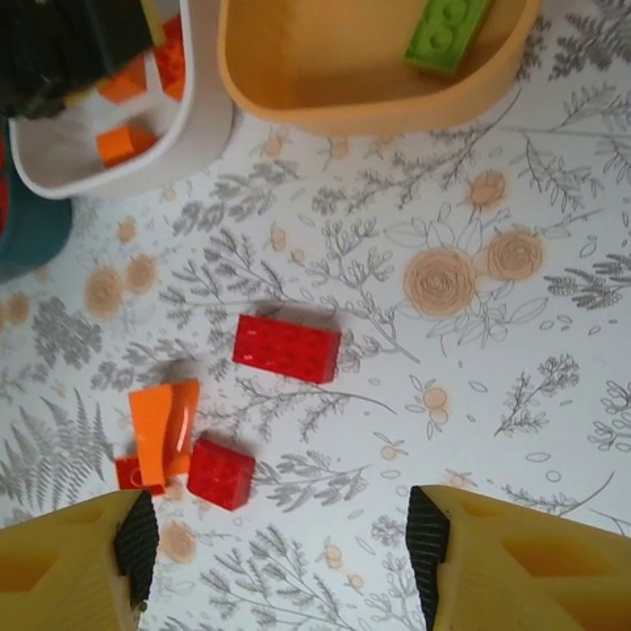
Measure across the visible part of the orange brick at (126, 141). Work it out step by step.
Actual size ≈ 3.8 cm
Endpoints: (100, 153), (148, 132)
Apparent size = √((148 − 100)² + (153 − 132)²) = 52 px
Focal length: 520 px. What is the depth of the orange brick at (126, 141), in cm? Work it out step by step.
Distance from the camera = focal length × actual size ÷ apparent size = 520 × 3.8 ÷ 52 = 38.0 cm
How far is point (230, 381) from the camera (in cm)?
35.2
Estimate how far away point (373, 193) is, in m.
0.31
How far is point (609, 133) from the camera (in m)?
0.25
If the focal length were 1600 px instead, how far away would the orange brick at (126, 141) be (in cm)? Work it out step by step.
Distance from the camera = focal length × actual size ÷ apparent size = 1600 × 3.8 ÷ 52 = 116.9 cm
